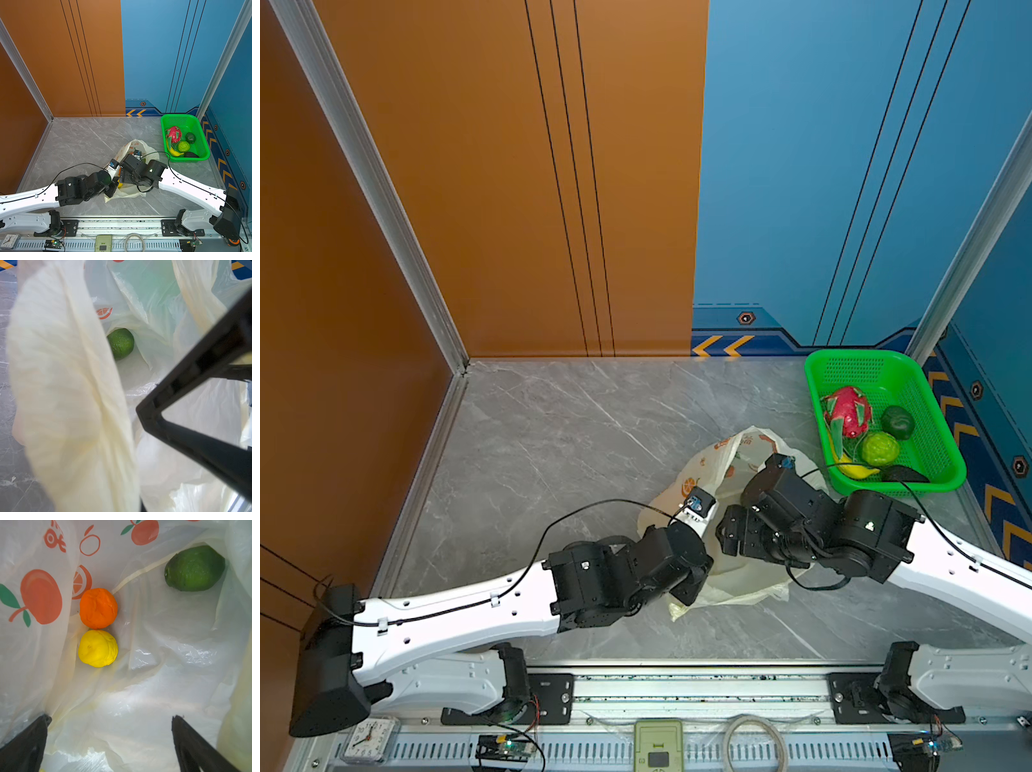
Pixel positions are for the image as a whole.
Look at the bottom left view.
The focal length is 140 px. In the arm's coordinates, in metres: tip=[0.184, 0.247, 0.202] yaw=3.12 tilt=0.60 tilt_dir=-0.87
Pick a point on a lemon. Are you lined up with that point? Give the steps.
Lemon: at (98, 649)
Spot straight below the gripper: (149, 667)
Offset right in the picture ≈ -0.080 m
Offset up in the picture ≈ 0.035 m
Picture right, in the arm's axes = (cos(yaw), sin(yaw)) = (cos(3.12), sin(3.12)) = (-1.000, 0.022)
Picture up, in the arm's axes = (-sin(yaw), cos(yaw)) = (-0.022, -1.000)
Move = offset right × picture right + offset up × picture up = -0.080 × (-1.000, 0.022) + 0.035 × (-0.022, -1.000) = (0.079, -0.037) m
Goal = tip + move = (0.184, 0.247) + (0.079, -0.037) = (0.263, 0.210) m
Length of the move = √(0.079² + (-0.037)²) = 0.087 m
Lined up (within 0.02 m)? 0.087 ≥ 0.02, so no
